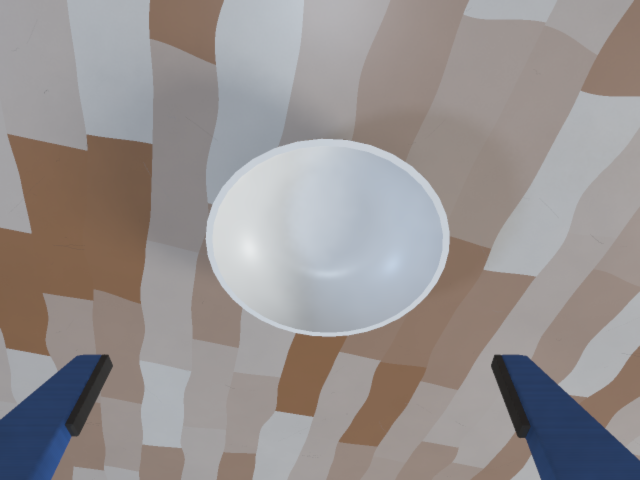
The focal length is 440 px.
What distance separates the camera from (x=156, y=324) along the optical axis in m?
0.28

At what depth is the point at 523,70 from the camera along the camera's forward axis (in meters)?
0.18

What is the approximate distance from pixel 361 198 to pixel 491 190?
64 mm

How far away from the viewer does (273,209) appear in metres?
0.22

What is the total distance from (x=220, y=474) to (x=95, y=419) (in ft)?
0.38

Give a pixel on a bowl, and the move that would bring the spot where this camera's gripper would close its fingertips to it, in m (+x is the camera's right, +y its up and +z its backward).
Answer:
(327,237), offset (0.009, 0.034, -0.112)

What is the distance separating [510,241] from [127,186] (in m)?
0.20

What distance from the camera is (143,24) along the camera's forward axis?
178 mm

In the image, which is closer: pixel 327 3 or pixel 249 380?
pixel 327 3

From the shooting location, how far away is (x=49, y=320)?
0.28 meters

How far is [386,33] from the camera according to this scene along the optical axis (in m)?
0.18

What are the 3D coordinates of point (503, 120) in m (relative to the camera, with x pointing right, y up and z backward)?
(0.082, 0.053, -0.198)

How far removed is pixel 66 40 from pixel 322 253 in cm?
14.9

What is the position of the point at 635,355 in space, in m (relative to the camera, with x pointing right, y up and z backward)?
(0.202, -0.074, -0.284)

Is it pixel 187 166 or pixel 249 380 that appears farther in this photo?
pixel 249 380

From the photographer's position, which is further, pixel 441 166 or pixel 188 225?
pixel 188 225

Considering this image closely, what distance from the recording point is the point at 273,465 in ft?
1.22

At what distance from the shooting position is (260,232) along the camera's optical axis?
0.746ft
